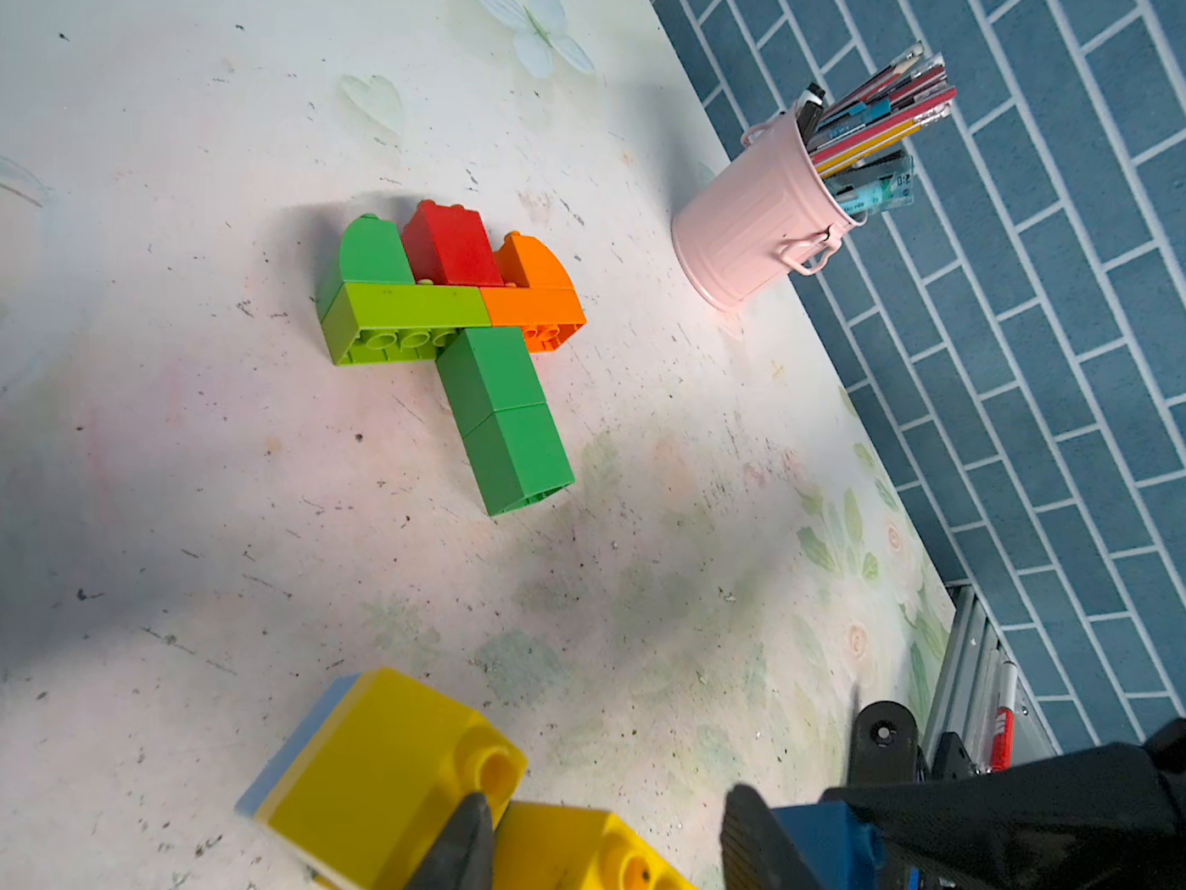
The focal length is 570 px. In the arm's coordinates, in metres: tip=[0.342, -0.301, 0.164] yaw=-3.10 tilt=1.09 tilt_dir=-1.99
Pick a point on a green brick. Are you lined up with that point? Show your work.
Green brick: at (517, 451)
Going straight down, the gripper lands at: (557, 794)
Error right in the picture ≈ 0.047 m, after correcting for the viewing angle (in raw pixels, the point is left of the landing spot)
Error up in the picture ≈ 0.125 m
Picture right, in the arm's axes = (cos(yaw), sin(yaw)) = (cos(-3.10), sin(-3.10)) = (-0.999, -0.042)
Picture up, in the arm's axes = (-sin(yaw), cos(yaw)) = (0.042, -0.999)
Move = error right × picture right + error up × picture up = 0.047 × (-0.999, -0.042) + 0.125 × (0.042, -0.999) = (-0.042, -0.127) m
Target = tip + move = (0.342, -0.301) + (-0.042, -0.127) = (0.300, -0.428) m
Distance to move = √((-0.042)² + (-0.127)²) = 0.134 m
Lined up (within 0.02 m)? 0.134 ≥ 0.02, so no
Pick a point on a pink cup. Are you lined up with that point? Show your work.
Pink cup: at (766, 218)
Going straight down, the gripper lands at: (557, 794)
Error right in the picture ≈ 0.210 m
Error up in the picture ≈ 0.339 m
Picture right, in the arm's axes = (cos(yaw), sin(yaw)) = (cos(-3.10), sin(-3.10)) = (-0.999, -0.042)
Picture up, in the arm's axes = (-sin(yaw), cos(yaw)) = (0.042, -0.999)
Move = error right × picture right + error up × picture up = 0.210 × (-0.999, -0.042) + 0.339 × (0.042, -0.999) = (-0.196, -0.347) m
Target = tip + move = (0.342, -0.301) + (-0.196, -0.347) = (0.146, -0.648) m
Distance to move = √((-0.196)² + (-0.347)²) = 0.399 m
Lined up (within 0.02 m)? 0.399 ≥ 0.02, so no
